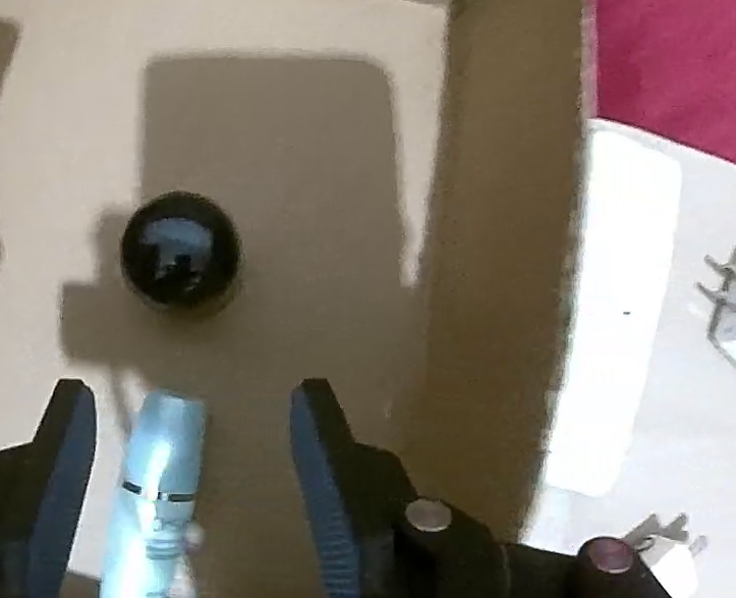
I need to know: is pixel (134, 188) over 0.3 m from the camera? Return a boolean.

false

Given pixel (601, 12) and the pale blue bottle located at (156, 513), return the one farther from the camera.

pixel (601, 12)

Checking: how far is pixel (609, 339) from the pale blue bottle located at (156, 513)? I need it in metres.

about 0.170 m

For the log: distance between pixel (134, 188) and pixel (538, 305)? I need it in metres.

about 0.152 m

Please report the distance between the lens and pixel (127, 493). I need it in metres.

about 0.185 m

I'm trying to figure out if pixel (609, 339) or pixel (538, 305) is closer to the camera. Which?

pixel (538, 305)

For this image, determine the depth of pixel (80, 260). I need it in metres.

about 0.208 m

